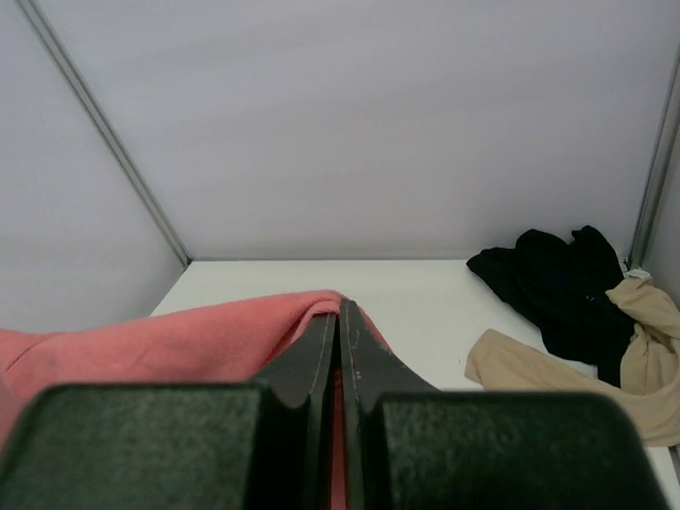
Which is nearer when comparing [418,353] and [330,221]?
[418,353]

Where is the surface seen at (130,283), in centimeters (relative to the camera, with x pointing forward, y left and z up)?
(112.2, 57.5, -6.1)

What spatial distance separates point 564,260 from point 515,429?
0.92 m

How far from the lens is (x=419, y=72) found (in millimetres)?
759

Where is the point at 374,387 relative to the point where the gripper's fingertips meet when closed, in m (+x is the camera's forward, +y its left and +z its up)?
(-0.076, -0.007, -0.005)

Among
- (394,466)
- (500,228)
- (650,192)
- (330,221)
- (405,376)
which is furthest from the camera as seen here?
(330,221)

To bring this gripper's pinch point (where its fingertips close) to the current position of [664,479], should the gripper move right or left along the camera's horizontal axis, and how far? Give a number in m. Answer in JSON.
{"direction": "right", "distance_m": 0.434}

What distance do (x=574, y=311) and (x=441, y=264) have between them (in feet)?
1.05

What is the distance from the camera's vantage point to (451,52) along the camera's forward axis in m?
0.72

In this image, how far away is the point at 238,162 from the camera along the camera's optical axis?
1006mm

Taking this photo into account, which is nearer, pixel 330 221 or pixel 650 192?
pixel 650 192

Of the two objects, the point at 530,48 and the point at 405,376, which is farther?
the point at 530,48

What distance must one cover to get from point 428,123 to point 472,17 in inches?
7.70

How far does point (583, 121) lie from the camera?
73.4 centimetres

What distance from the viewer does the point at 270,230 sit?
1124mm

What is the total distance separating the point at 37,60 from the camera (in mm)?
889

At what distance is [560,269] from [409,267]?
1.070ft

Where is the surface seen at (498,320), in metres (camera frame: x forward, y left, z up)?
(0.811, -0.309, -0.117)

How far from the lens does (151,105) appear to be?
966 millimetres

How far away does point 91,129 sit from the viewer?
3.322 feet

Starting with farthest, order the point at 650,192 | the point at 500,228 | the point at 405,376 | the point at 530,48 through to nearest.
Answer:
the point at 500,228 > the point at 650,192 > the point at 530,48 > the point at 405,376

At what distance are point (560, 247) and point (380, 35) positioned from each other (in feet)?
1.82

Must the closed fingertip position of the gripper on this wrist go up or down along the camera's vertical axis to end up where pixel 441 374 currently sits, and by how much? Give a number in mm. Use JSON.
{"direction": "down", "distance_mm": 189}

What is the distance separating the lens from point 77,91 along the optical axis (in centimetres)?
97.1

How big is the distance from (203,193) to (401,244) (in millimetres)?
542

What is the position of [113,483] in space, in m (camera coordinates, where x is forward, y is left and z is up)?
(0.029, 0.016, -0.016)

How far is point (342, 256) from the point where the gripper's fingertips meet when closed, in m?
0.96
